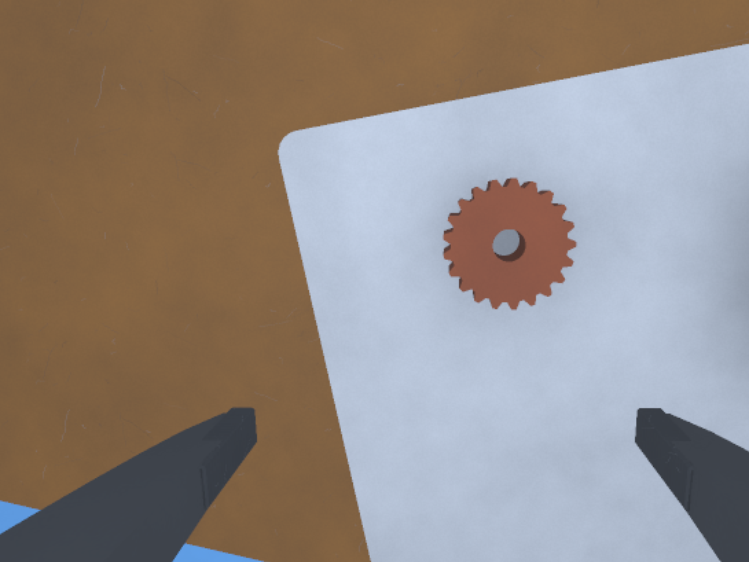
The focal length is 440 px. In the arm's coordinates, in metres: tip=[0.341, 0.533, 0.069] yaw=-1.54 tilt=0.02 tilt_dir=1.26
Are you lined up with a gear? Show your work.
Gear: pixel (529, 254)
Going straight down, the gripper lands at: (447, 342)
Gap right in the image ~ 0.031 m
Gap up in the image ~ 0.042 m
Image right, in the arm's axes = (cos(yaw), sin(yaw)) = (cos(-1.54), sin(-1.54)) = (0.031, -1.000)
Image up, in the arm's axes = (-sin(yaw), cos(yaw)) = (1.000, 0.031)
Move = gap right * image right + gap up * image up = 0.031 * (0.031, -1.000) + 0.042 * (1.000, 0.031) = (0.043, -0.030) m
New position = tip + move = (0.341, 0.533) + (0.043, -0.030) = (0.384, 0.503) m
Length of the move = sqrt(0.043**2 + (-0.030)**2) = 0.052 m
Lined up (within 0.02 m)? 0.052 >= 0.02, so no
